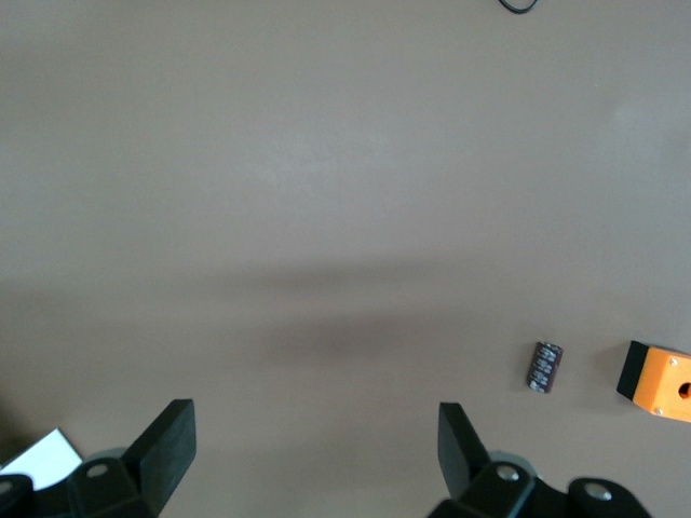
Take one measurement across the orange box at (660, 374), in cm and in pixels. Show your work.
Real span ~ 8.2 cm
Edges: (651, 414), (667, 350)
Apparent span = sqrt((667 - 651)**2 + (414 - 350)**2) = 66 px
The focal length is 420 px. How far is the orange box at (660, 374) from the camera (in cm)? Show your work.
Distance from the camera = focal length * real span / apparent span = 420 * 8.2 / 66 = 52.2 cm
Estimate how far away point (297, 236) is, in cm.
52.9
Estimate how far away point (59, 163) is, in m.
0.51
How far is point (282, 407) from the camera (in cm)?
55.7
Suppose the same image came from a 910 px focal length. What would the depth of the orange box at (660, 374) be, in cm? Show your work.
Distance from the camera = focal length * real span / apparent span = 910 * 8.2 / 66 = 113.1 cm
